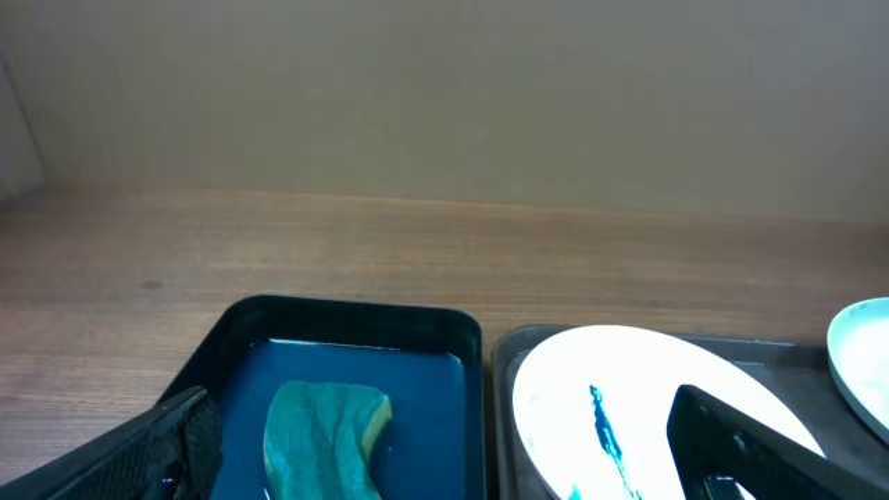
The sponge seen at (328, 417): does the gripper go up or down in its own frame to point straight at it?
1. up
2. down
2
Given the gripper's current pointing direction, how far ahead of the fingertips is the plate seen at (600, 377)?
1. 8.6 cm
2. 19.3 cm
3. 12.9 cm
2
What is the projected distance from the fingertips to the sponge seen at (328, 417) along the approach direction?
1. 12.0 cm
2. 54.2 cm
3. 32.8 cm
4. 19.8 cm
1
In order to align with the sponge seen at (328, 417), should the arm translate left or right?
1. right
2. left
2
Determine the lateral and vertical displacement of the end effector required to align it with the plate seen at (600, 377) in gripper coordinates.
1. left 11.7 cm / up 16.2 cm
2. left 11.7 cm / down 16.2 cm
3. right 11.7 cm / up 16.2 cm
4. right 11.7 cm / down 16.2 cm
4
